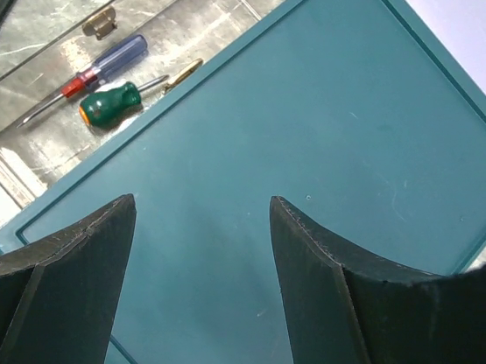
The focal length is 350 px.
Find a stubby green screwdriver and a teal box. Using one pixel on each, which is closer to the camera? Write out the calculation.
Stubby green screwdriver: pixel (110, 103), depth ~ 35.8 cm
Teal box: pixel (320, 128), depth ~ 24.1 cm
Comparison: 24.1 < 35.8
Closer: teal box
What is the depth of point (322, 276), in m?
0.076
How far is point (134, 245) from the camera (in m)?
0.210
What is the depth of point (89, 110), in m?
0.355
